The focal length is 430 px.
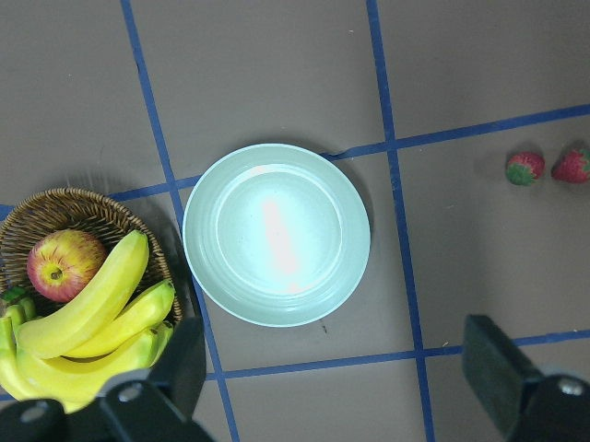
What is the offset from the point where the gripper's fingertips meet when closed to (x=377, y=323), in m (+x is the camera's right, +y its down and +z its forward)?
(0.073, 0.078, 0.324)

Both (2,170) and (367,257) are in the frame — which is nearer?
(367,257)

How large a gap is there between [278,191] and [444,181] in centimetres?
17.0

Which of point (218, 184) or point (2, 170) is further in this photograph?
point (2, 170)

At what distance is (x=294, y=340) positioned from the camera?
0.499 meters

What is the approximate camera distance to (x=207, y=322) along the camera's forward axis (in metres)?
0.504

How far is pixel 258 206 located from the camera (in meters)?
0.458

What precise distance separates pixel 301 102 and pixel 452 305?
10.61 inches

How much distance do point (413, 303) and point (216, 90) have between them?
308mm

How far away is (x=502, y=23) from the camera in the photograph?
399 mm

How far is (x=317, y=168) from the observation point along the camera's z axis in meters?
0.433

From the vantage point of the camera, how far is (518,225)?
442 mm

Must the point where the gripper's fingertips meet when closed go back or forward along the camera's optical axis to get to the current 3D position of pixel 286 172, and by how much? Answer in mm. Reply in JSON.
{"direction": "forward", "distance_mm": 284}

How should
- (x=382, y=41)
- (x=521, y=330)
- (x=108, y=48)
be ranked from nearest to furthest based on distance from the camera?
(x=382, y=41) → (x=108, y=48) → (x=521, y=330)

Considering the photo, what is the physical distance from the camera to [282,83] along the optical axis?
1.415 feet

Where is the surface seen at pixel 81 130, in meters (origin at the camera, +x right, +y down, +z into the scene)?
(-0.238, -0.096, 0.464)

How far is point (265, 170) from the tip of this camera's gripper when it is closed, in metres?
0.303

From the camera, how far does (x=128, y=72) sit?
1.456ft

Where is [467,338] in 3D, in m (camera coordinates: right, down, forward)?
(0.054, 0.039, 0.141)

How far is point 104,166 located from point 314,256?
25.0 centimetres

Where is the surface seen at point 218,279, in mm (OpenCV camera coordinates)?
(-91, 66, 474)

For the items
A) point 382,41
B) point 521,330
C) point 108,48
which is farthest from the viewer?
point 521,330

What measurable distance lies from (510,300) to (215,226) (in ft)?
1.071

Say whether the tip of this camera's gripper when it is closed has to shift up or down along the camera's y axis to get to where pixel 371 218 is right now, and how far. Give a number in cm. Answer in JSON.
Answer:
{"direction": "up", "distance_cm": 3.9}

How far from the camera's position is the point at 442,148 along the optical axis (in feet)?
1.413

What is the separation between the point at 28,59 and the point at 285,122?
0.280 m
